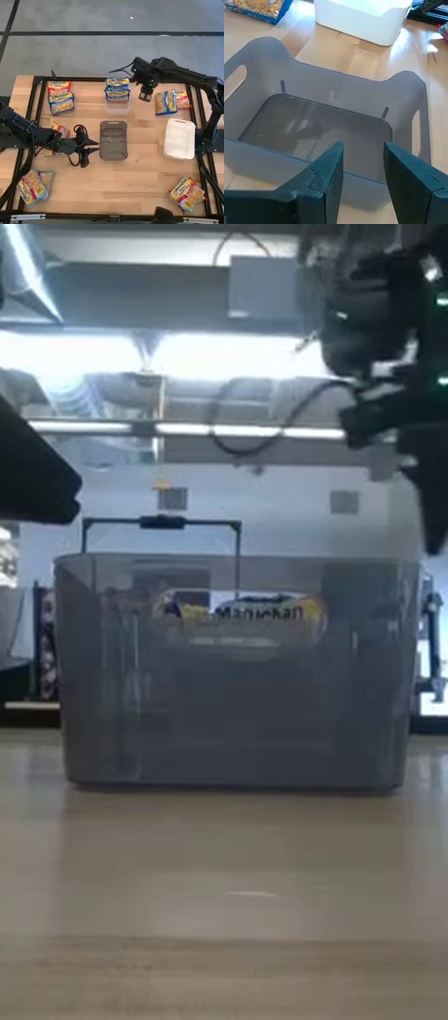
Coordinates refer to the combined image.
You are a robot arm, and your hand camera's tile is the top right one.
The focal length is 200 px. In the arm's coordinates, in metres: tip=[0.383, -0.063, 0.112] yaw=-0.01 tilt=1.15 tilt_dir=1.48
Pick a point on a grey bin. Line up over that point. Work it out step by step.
Grey bin: at (329, 118)
Going straight down, the gripper lands at: (350, 180)
Offset right in the image ≈ -0.012 m
Offset up in the image ≈ 0.123 m
Image right, in the arm's axes = (cos(yaw), sin(yaw)) = (cos(-0.01), sin(-0.01)) = (1.000, -0.010)
Image up, in the arm's axes = (-sin(yaw), cos(yaw)) = (0.010, 1.000)
Move = offset right * image right + offset up * image up = -0.012 * (1.000, -0.010) + 0.123 * (0.010, 1.000) = (-0.011, 0.123) m
Goal = tip + move = (0.383, -0.063) + (-0.011, 0.123) = (0.372, 0.060) m
Length of the move = sqrt((-0.011)^2 + 0.123^2) = 0.123 m
Already lined up (within 0.02 m)? 0.123 >= 0.02, so no
